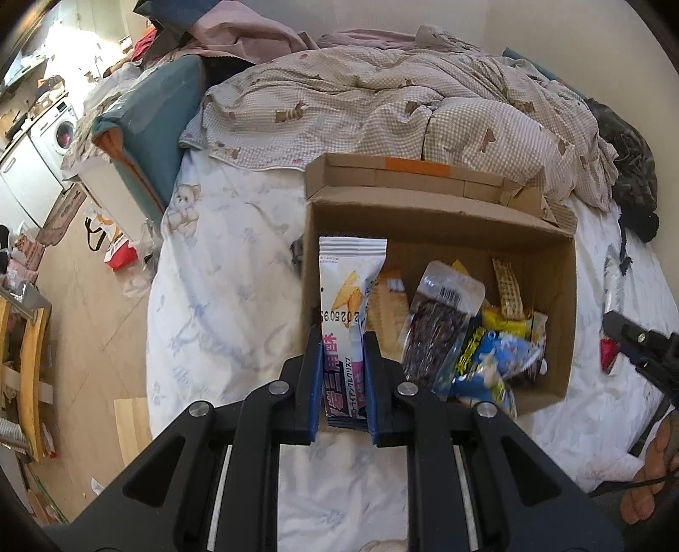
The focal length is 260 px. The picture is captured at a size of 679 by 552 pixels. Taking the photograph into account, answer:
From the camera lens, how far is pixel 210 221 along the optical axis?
38.7 cm

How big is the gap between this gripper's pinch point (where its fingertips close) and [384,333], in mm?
116

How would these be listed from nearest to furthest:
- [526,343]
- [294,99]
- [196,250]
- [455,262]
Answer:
[526,343]
[455,262]
[196,250]
[294,99]

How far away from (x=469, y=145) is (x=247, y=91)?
50.1cm

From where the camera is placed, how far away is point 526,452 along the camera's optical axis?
4.2 cm

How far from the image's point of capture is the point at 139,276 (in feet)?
2.75

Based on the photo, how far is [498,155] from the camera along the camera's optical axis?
35.9cm

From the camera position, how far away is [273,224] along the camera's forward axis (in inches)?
15.26

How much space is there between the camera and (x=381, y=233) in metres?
0.27

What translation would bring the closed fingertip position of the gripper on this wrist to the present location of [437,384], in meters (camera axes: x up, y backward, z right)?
(-0.069, -0.084, 0.089)

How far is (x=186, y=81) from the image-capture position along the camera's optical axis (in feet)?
1.37

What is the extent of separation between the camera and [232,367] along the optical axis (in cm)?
26.9

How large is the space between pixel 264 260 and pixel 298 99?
37.7 cm

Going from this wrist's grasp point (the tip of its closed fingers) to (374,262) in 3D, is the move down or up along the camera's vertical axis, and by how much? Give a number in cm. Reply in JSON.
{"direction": "up", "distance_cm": 3.9}

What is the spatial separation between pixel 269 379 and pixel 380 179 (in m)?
0.30

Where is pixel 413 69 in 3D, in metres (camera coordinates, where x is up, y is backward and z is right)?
(0.454, -0.441, 0.164)

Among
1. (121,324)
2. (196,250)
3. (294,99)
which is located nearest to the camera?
(196,250)

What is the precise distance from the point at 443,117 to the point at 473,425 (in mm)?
481

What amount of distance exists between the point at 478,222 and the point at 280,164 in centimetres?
36.4

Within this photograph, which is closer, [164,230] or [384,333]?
[384,333]

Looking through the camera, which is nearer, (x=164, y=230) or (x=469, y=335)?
(x=469, y=335)

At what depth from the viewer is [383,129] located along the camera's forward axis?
0.43 metres

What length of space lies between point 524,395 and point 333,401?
24.9 cm

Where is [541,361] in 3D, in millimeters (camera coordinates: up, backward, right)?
(-104, -226, 235)

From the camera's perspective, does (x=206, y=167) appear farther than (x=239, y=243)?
Yes

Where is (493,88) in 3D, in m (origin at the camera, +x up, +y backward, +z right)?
(0.442, -0.433, 0.368)

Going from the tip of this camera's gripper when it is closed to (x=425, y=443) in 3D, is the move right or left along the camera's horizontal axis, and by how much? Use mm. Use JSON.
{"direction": "right", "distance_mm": 22}
